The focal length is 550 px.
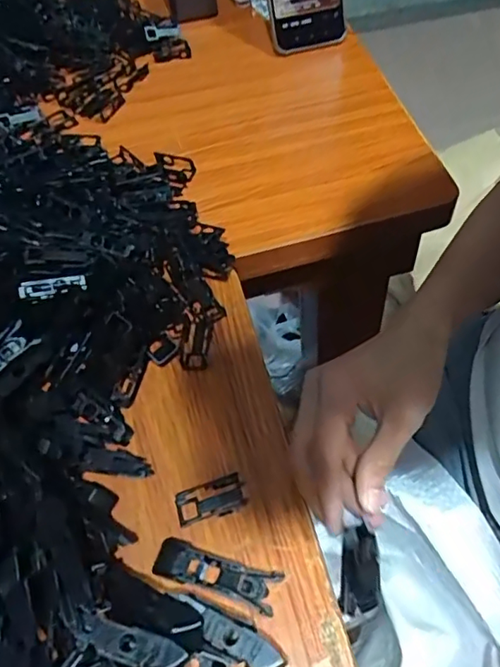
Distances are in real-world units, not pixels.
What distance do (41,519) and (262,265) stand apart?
240 mm

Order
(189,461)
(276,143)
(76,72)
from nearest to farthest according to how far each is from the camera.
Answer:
(189,461), (276,143), (76,72)

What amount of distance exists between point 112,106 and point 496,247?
382mm

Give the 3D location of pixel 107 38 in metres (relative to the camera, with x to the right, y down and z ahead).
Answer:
(-0.148, -0.309, 0.571)

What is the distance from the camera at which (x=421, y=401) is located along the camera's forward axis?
0.297 meters

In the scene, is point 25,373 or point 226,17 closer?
point 25,373

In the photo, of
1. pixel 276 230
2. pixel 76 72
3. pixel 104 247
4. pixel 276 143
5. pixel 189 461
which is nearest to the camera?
pixel 189 461

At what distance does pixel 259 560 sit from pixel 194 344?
148 millimetres

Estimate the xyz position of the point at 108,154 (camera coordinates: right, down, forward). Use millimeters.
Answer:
(-124, -160, 491)

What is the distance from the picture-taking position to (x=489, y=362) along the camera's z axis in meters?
0.385

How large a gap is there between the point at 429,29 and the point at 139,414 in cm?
166.1

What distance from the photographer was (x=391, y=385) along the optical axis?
0.291m

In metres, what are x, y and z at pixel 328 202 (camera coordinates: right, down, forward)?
(0.066, -0.110, 0.448)

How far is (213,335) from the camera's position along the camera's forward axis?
1.276 feet

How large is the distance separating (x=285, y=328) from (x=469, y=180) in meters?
0.452

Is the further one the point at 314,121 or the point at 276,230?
the point at 314,121

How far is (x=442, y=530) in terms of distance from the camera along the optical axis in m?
0.357

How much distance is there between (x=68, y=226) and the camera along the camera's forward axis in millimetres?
394

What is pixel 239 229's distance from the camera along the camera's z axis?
44.0 cm

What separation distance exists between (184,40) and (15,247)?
31.9 centimetres

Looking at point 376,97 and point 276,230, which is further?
point 376,97

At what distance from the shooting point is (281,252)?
0.435 m

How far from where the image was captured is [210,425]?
14.02 inches
